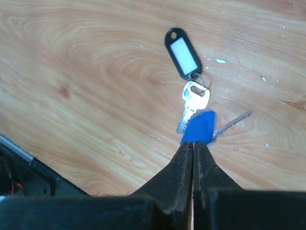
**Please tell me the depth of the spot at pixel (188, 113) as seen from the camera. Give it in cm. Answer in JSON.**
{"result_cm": 24.1}

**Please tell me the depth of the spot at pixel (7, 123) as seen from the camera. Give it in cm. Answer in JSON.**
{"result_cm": 41.9}

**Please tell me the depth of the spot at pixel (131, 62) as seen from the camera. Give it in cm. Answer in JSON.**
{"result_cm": 26.7}

